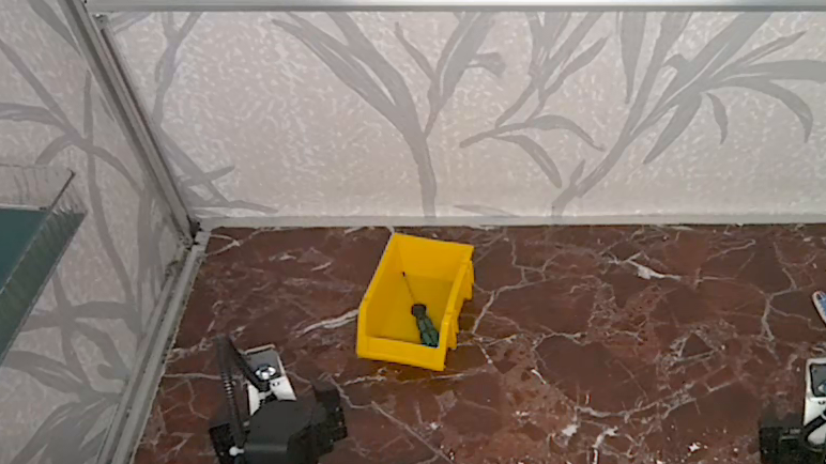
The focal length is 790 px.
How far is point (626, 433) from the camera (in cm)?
100.2
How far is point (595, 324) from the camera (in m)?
1.117
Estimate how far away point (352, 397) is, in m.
1.035
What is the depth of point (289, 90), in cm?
109.3
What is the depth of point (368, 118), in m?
1.134
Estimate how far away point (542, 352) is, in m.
1.085
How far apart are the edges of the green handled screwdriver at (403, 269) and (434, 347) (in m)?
0.152
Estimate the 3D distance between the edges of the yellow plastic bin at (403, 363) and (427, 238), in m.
0.184
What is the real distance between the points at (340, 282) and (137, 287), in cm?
29.4
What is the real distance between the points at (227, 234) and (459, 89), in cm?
44.1
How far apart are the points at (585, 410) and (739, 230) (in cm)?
41.4
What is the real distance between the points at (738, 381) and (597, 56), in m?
0.477
